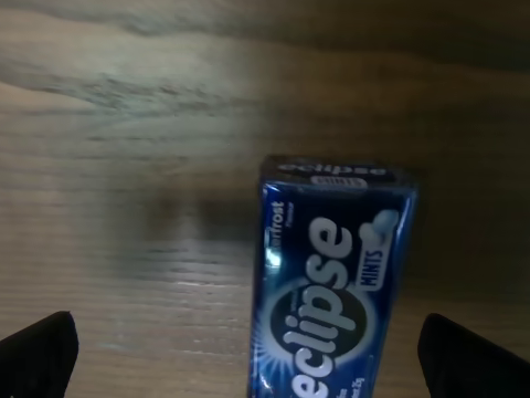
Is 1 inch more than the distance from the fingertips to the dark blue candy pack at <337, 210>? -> no
